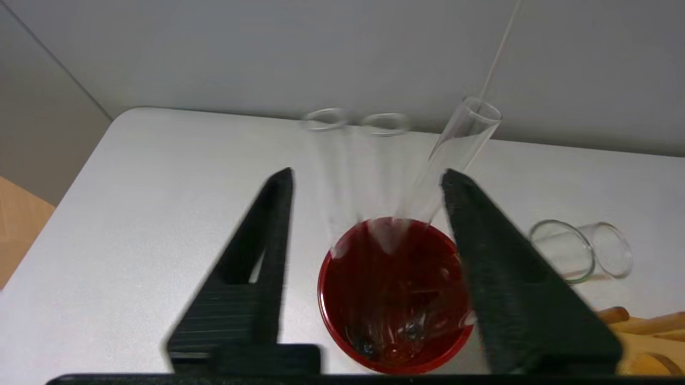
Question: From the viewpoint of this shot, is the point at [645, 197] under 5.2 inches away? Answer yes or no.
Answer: no

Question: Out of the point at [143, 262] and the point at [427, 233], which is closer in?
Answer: the point at [427, 233]

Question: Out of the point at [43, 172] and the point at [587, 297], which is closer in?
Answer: the point at [587, 297]

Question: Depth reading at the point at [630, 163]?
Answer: 12.4 inches

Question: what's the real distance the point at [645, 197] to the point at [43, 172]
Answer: 32.8 inches

